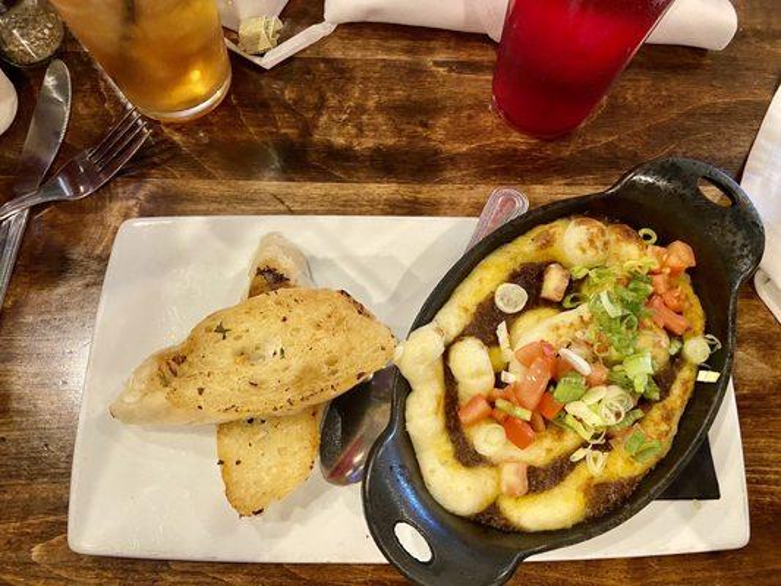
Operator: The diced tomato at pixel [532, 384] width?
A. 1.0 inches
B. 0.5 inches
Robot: B
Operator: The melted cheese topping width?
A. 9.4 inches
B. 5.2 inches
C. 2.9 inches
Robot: B
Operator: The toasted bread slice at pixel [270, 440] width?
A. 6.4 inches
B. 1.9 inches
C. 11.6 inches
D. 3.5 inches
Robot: B
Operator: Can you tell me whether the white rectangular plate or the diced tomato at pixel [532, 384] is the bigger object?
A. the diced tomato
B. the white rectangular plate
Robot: B
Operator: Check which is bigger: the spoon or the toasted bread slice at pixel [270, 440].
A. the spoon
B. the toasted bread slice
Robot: A
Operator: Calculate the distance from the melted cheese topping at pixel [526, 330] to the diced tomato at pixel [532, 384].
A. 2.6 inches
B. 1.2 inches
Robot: B
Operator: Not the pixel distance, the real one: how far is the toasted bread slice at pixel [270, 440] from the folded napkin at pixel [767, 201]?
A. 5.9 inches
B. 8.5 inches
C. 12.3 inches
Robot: C
